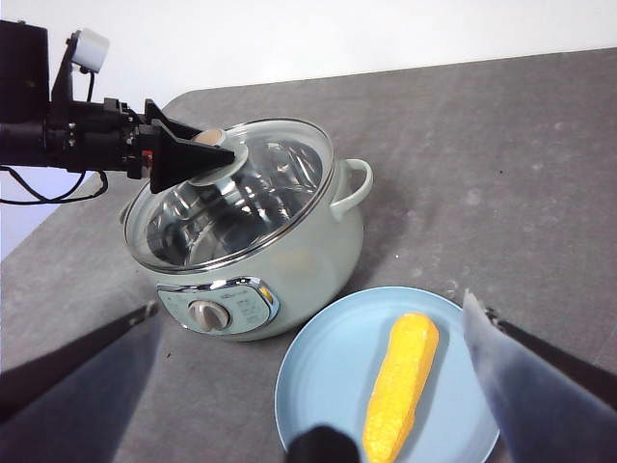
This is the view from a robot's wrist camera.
(1) Sharing only one half of the picture, left or right, which half would mostly show the stubby yellow cob?
Solution: Right.
(2) Should someone behind the camera, looking the same way, grab the stubby yellow cob with their left or right hand to avoid reaching across their body?
Solution: Right.
